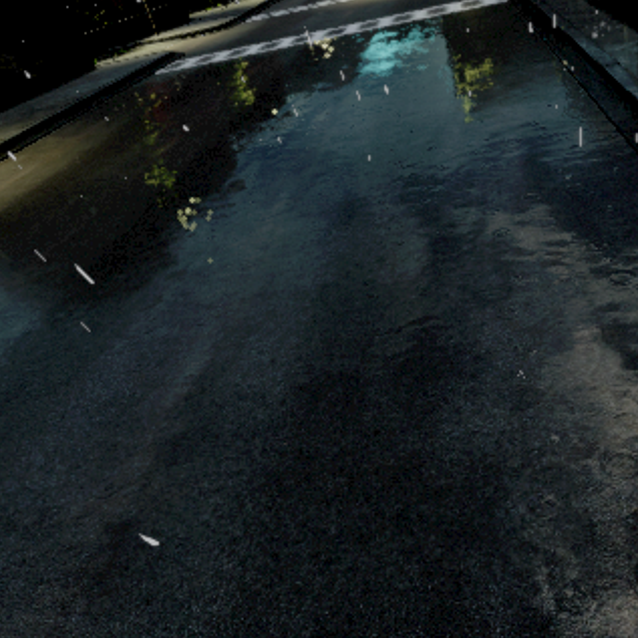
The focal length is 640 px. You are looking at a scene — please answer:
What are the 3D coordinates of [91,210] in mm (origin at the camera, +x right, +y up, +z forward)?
(-3990, 1876, 12890)

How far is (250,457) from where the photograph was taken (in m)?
5.19

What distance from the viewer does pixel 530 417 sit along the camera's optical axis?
4645 millimetres

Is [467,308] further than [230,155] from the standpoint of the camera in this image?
No

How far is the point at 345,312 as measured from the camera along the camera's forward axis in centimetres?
689

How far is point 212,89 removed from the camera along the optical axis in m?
22.2

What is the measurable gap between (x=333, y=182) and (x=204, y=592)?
7.92 m

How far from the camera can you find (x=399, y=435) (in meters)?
4.90

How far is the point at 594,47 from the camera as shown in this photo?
1366cm

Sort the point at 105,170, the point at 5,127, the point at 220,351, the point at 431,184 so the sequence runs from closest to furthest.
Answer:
1. the point at 220,351
2. the point at 431,184
3. the point at 105,170
4. the point at 5,127

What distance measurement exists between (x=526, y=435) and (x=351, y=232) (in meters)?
4.87

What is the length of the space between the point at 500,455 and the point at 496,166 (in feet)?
20.9

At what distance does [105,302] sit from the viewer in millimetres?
8815

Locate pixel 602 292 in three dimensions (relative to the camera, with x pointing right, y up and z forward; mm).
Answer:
(2721, 253, 5876)

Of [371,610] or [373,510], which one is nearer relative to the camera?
[371,610]

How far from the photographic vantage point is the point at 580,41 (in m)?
14.5

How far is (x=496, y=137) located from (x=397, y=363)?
21.4 ft

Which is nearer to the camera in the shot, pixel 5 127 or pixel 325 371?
pixel 325 371

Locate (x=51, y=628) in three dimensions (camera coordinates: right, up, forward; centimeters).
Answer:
(-168, -200, 423)

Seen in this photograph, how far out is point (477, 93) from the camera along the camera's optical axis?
1378 centimetres

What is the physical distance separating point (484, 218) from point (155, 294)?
13.9ft

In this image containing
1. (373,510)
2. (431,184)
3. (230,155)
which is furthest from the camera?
(230,155)

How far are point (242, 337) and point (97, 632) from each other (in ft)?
11.4
